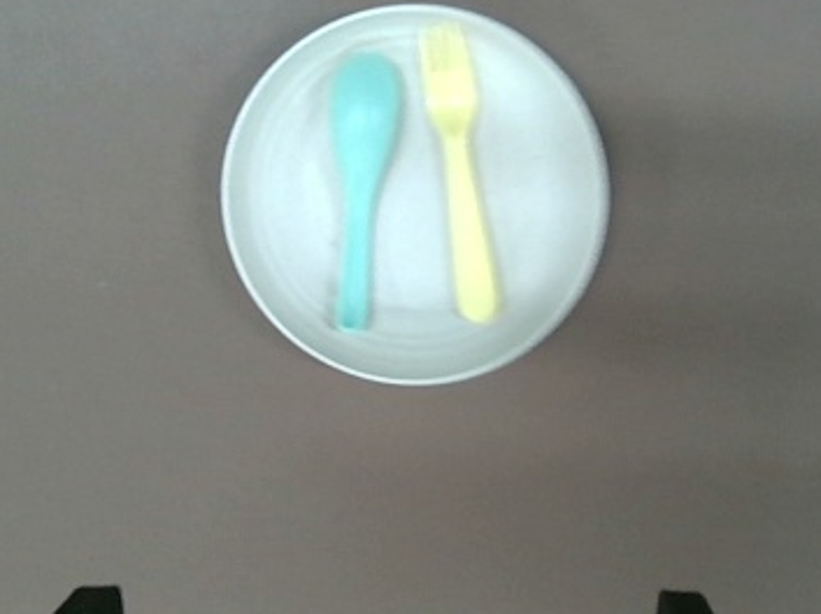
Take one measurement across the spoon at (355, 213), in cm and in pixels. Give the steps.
Physical span ≈ 14.9 cm
Endpoints: (344, 328), (371, 52)
Span in the image = √((371 − 344)² + (328 − 52)²) = 277 px
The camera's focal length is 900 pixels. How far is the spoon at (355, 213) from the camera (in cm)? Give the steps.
Depth = focal length × physical span / span in the image = 900 × 14.9 / 277 = 48.4 cm
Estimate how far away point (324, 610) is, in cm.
56.1
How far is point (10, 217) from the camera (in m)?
0.491
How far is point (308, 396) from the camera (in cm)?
52.3
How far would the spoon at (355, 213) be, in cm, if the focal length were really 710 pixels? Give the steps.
Depth = focal length × physical span / span in the image = 710 × 14.9 / 277 = 38.2 cm
